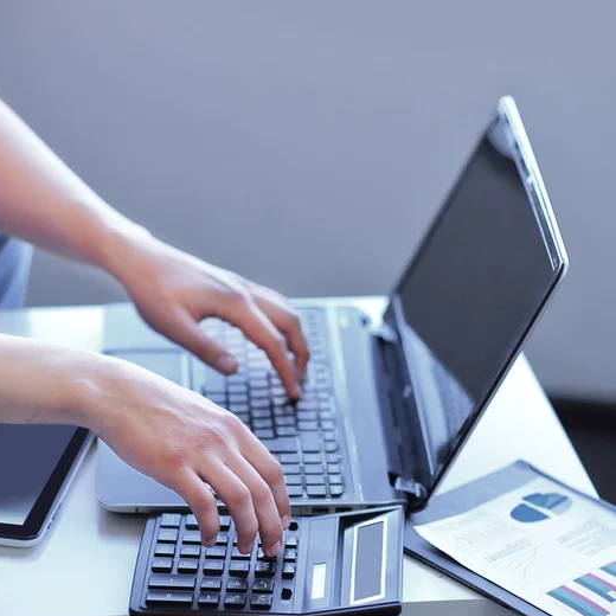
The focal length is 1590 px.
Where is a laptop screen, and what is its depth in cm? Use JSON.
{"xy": [473, 290], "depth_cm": 127.6}
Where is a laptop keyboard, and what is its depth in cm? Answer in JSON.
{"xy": [280, 415], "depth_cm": 126.9}
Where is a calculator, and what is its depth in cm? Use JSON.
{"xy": [264, 583], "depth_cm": 108.1}
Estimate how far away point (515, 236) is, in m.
1.219
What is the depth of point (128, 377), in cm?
108.5
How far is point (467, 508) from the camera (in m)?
1.180
